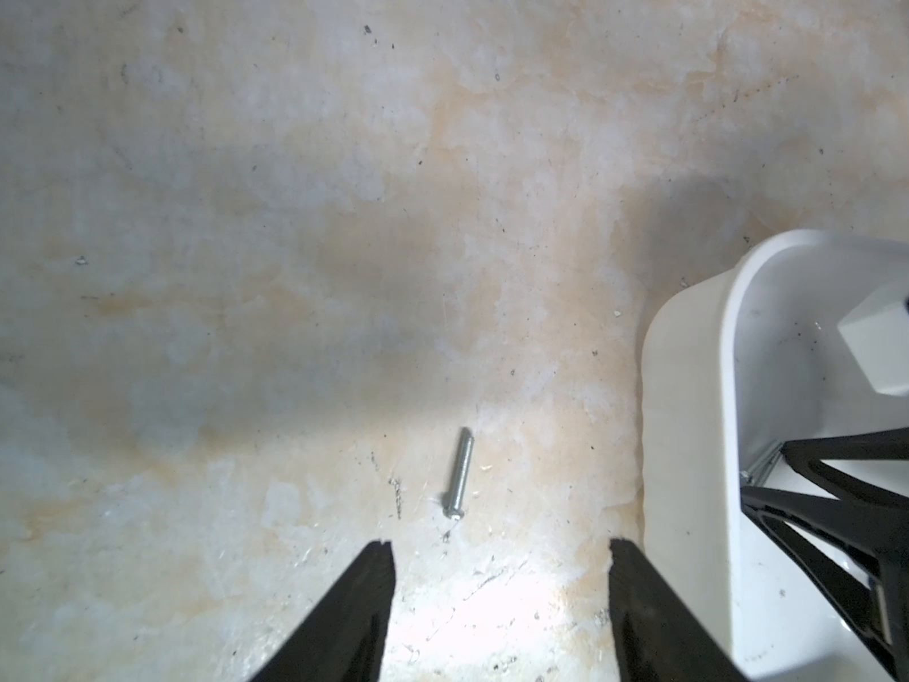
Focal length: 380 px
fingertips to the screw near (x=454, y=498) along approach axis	5.9 centimetres.
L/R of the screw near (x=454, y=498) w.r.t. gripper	Left.
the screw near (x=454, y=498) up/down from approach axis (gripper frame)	4.6 centimetres down.
